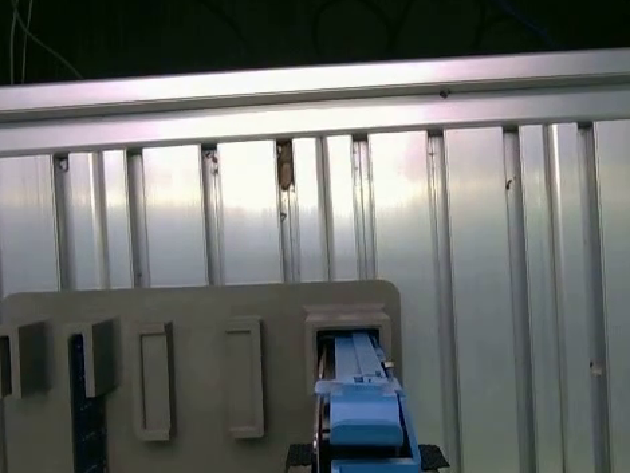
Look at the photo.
The camera sees pixel (626, 390) at a depth of 274 millimetres.
The image puts pixel (459, 224) at a depth of 280 millimetres.
Along the camera's viewing axis, pixel (50, 73) is 1158 millimetres out.
